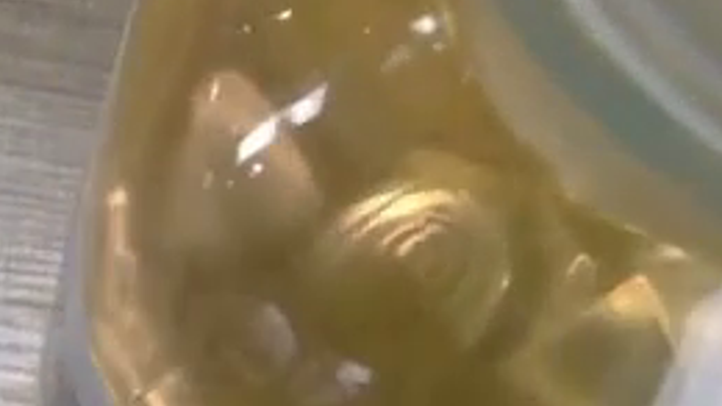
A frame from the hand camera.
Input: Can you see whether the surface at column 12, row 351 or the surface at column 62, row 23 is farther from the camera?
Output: surface at column 62, row 23
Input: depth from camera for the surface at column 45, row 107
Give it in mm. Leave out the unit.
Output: 205
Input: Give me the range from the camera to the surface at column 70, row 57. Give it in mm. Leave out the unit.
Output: 212
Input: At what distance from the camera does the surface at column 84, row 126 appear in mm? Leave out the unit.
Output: 207
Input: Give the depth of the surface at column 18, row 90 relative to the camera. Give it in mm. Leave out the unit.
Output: 204
